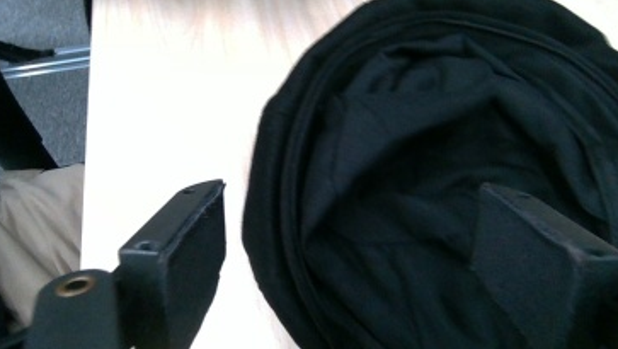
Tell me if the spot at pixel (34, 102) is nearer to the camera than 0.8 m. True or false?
False.
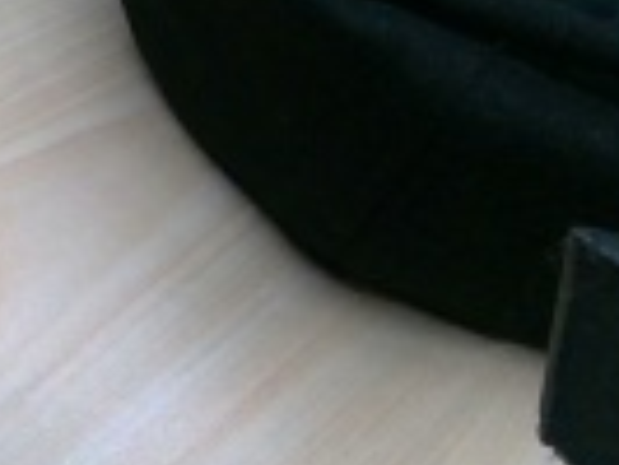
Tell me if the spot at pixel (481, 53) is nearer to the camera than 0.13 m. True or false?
False.
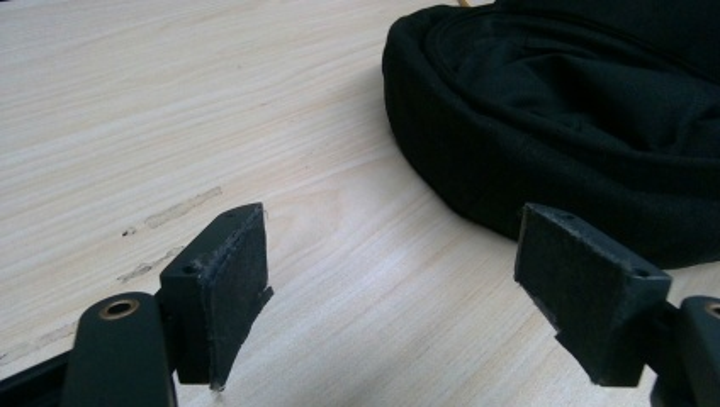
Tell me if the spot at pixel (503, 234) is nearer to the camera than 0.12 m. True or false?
False.
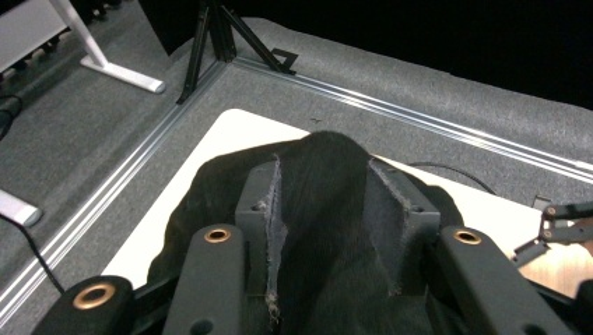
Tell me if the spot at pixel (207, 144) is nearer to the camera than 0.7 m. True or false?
True.
